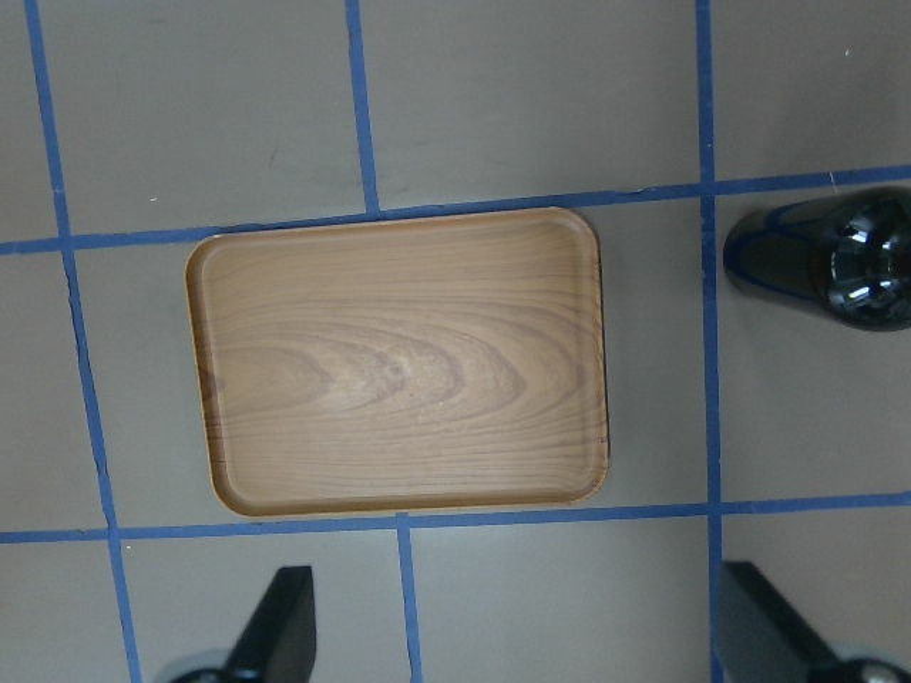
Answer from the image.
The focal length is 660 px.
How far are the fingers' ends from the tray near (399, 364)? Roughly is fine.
About 35 cm

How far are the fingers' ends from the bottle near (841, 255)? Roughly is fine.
About 26 cm

